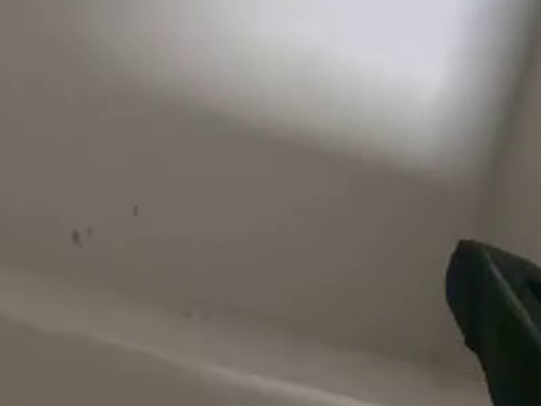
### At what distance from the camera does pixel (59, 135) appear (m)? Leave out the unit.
0.272

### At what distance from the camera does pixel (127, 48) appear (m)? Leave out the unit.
0.279

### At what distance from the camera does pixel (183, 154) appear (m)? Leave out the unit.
0.286

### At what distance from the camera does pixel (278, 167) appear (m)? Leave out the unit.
0.297

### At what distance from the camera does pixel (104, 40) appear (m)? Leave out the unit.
0.276

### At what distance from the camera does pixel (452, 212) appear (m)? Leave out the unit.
0.318

